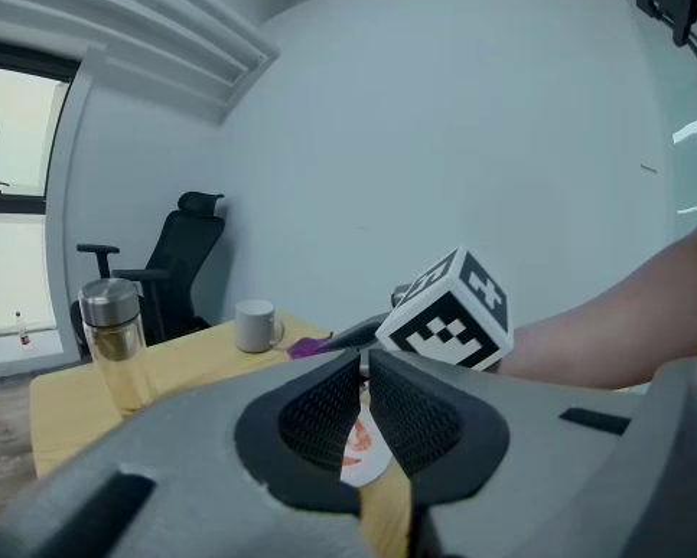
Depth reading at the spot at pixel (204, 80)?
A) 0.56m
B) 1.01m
B
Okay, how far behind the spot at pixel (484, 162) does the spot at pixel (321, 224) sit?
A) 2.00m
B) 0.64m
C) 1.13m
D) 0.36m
D
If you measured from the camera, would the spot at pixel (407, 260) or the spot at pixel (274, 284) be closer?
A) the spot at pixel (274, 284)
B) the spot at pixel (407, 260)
B
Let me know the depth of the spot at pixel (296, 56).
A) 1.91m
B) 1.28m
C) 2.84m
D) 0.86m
D
